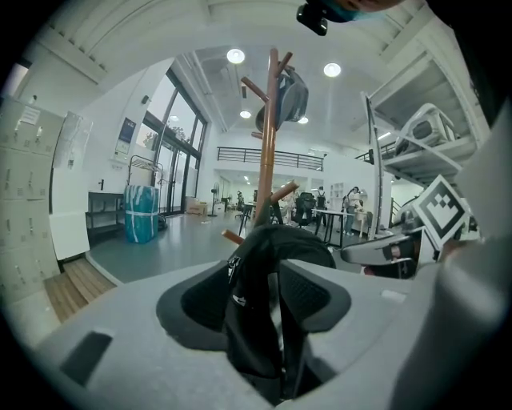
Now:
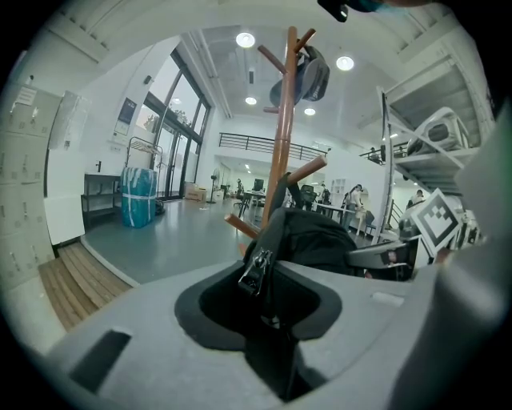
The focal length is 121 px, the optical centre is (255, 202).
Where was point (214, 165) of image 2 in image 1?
[214, 179]
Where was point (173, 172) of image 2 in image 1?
[174, 188]
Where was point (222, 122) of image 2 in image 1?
[219, 137]
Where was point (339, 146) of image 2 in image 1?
[335, 151]
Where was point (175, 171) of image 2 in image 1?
[176, 187]
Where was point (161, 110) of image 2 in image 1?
[159, 128]
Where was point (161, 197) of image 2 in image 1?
[163, 212]
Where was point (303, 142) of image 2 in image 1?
[299, 150]
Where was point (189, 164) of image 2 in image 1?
[189, 179]
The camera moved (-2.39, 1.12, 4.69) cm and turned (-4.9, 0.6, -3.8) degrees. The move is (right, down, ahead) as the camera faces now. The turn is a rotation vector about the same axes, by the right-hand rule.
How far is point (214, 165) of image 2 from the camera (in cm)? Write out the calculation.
In image 1: (214, 179)
Lens distortion: small
With the camera's turn undone = (214, 179) rotated by (4.9, -0.6, 3.8) degrees = (214, 165)
Parallax in x = 214 - 214 = 0 px, too small to triangulate
Estimated depth ~ 545.7 cm
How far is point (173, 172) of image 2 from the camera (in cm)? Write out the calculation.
In image 1: (174, 188)
Lens distortion: too large to triangulate
Estimated depth ~ 348.9 cm
